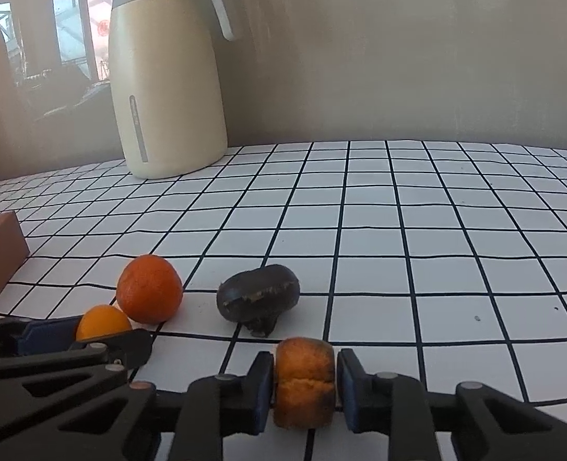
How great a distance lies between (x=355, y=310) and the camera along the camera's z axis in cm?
20.6

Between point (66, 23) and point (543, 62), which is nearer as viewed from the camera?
point (543, 62)

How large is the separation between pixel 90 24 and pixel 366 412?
0.650 m

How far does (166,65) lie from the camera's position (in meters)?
0.390

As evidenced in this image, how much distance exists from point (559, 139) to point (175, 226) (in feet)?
1.685

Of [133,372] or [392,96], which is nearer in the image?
[133,372]

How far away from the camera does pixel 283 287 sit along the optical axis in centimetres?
18.7

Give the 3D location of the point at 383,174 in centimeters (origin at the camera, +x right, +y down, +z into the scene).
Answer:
(9.9, -5.7, 37.8)

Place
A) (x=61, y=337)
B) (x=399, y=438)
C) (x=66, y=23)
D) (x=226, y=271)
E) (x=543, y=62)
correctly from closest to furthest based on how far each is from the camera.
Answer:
1. (x=399, y=438)
2. (x=61, y=337)
3. (x=226, y=271)
4. (x=543, y=62)
5. (x=66, y=23)

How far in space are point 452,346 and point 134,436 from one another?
0.155 m

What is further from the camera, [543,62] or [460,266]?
[543,62]

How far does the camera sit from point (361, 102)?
0.492 metres

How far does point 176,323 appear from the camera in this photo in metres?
0.212

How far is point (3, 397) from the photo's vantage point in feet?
0.262

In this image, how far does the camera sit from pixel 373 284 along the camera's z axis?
0.224 m

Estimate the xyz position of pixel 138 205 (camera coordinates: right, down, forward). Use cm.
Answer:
(-14.9, -2.8, 38.4)

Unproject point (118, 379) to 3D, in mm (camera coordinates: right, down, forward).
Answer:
(-52, 44, 106)

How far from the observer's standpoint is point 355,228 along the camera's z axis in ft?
0.942

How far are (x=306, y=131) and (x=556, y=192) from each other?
1.078 ft

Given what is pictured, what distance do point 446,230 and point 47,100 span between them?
664 millimetres

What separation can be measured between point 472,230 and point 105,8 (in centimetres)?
58.5

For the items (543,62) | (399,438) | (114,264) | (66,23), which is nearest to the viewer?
(399,438)

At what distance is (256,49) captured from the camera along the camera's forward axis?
1.595ft
